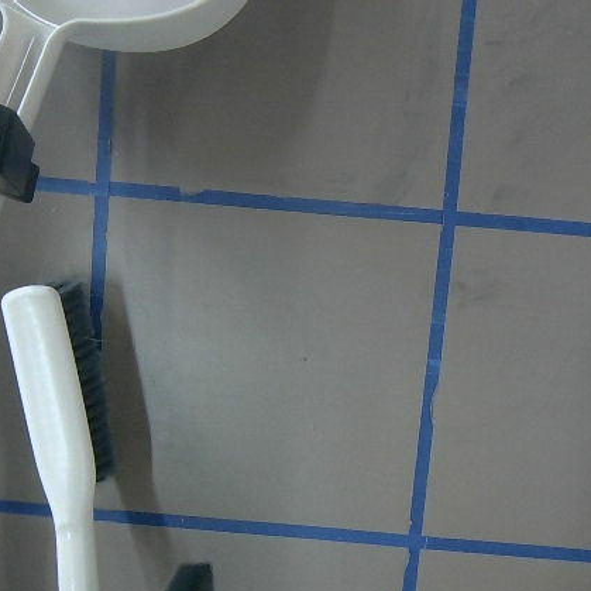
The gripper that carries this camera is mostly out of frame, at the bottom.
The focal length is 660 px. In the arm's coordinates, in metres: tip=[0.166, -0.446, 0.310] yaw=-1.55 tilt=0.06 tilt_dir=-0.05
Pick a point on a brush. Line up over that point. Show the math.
Brush: pixel (45, 318)
Spot straight below the gripper: (380, 399)
Offset right in the picture ≈ -0.212 m
Offset up in the picture ≈ 0.063 m
Picture right, in the arm's axes = (cos(yaw), sin(yaw)) = (cos(-1.55), sin(-1.55)) = (0.021, -1.000)
Picture up, in the arm's axes = (-sin(yaw), cos(yaw)) = (1.000, 0.021)
Move = offset right × picture right + offset up × picture up = -0.212 × (0.021, -1.000) + 0.063 × (1.000, 0.021) = (0.059, 0.213) m
Goal = tip + move = (0.166, -0.446) + (0.059, 0.213) = (0.225, -0.233) m
Distance to move = √(0.059² + 0.213²) = 0.221 m
Already lined up (within 0.02 m)? 0.221 ≥ 0.02, so no
